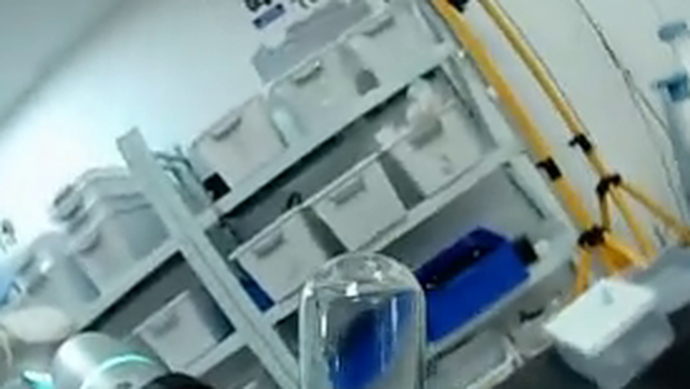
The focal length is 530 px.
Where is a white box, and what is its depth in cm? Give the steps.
Pixel: (360, 207)
Endpoints: (329, 228), (391, 185)
Span in the image = sqrt((391 - 329)^2 + (228 - 185)^2) = 75 px
True span: about 24.9 cm
Distance from the camera = focal length * true span / span in the image = 530 * 24.9 / 75 = 176.0 cm
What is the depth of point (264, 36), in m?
2.290
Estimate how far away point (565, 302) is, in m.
2.018
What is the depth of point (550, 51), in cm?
228.5
